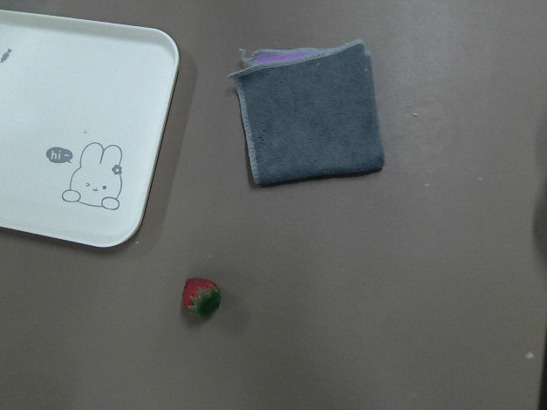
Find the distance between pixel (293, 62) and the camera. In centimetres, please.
Around 38.4 cm.

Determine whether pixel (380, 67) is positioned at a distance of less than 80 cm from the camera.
yes

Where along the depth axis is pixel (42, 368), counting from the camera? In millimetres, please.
About 368 mm.

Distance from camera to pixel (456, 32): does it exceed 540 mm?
no

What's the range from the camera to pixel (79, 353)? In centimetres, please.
Pixel (79, 353) sits about 36.8 cm away.

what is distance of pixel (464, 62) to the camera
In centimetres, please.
Depth: 37.7 cm.

